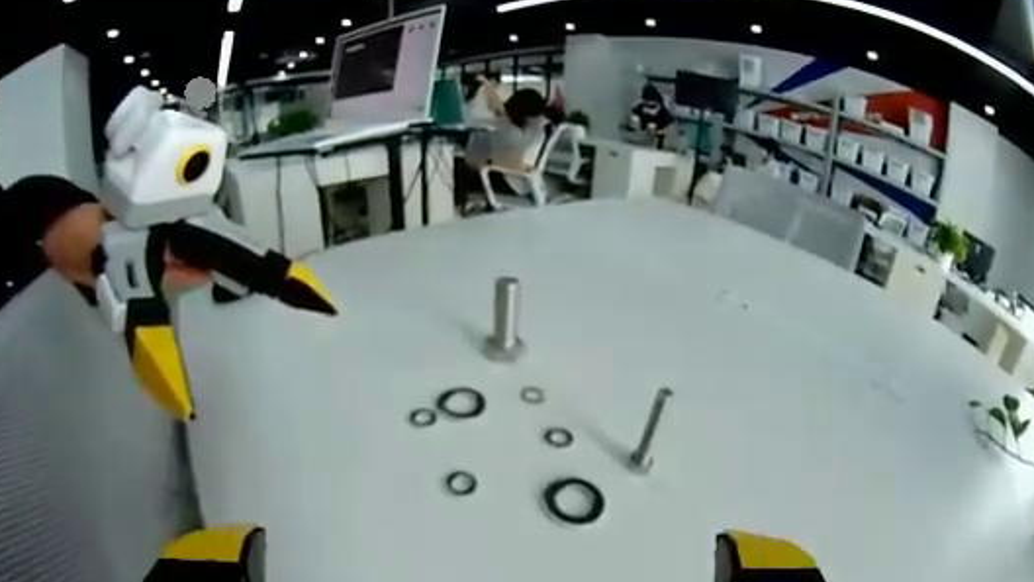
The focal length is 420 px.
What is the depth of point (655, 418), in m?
0.221
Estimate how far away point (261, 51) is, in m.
3.330
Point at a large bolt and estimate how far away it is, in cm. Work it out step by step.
Location: (502, 347)
Opposite edges: (504, 279), (504, 361)
Span in the image = 361 - 279 = 82 px
True span ~ 6.6 cm
Distance from the camera = focal length * true span / span in the image = 420 * 6.6 / 82 = 33.8 cm
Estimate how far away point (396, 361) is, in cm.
33.0
